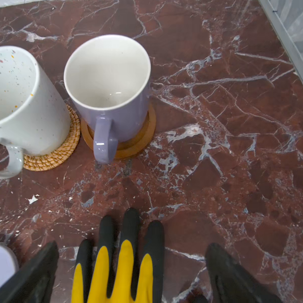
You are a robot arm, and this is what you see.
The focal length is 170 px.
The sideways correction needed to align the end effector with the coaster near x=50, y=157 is 10.8 cm to the left.
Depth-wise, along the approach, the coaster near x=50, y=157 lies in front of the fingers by 15.3 cm.
